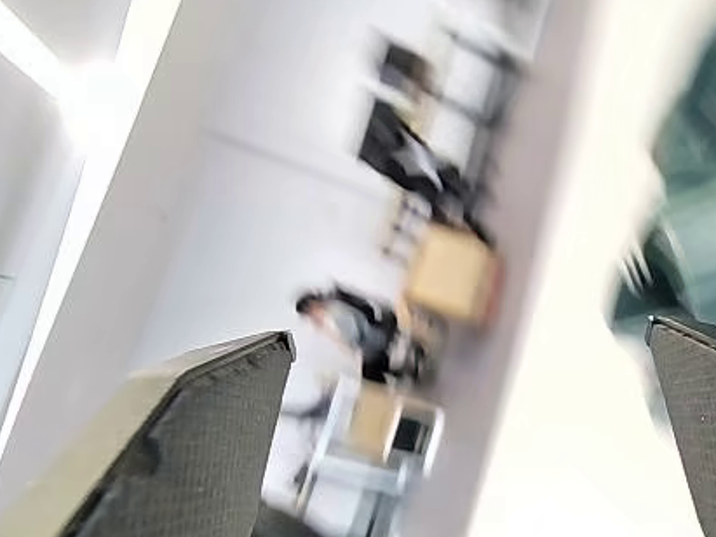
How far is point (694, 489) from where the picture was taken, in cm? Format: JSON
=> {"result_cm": 7.8}
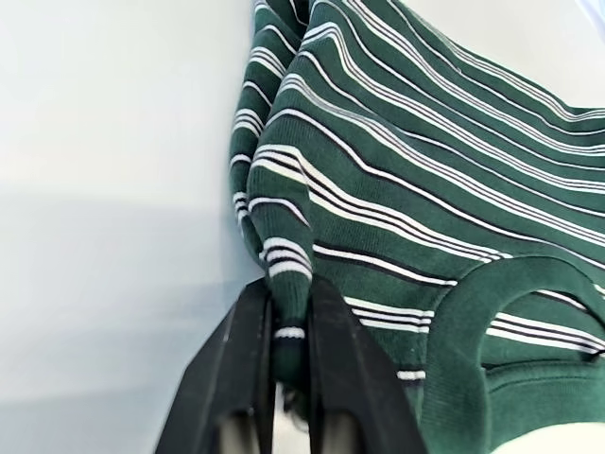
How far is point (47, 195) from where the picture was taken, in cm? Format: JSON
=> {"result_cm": 9.5}
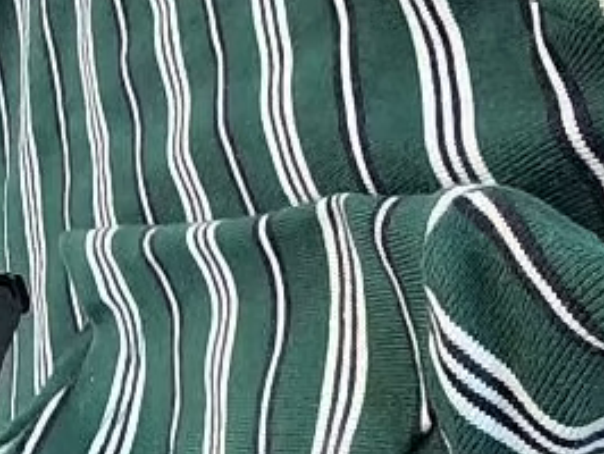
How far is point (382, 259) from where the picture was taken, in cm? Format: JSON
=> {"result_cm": 12.7}
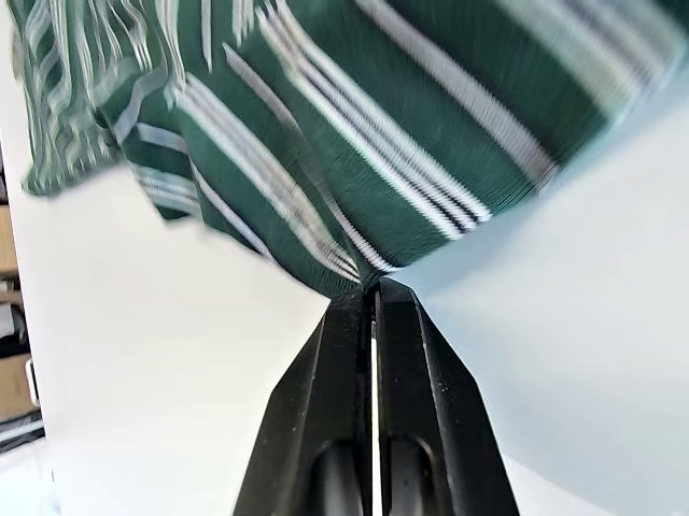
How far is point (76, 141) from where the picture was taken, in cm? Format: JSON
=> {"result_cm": 22.8}
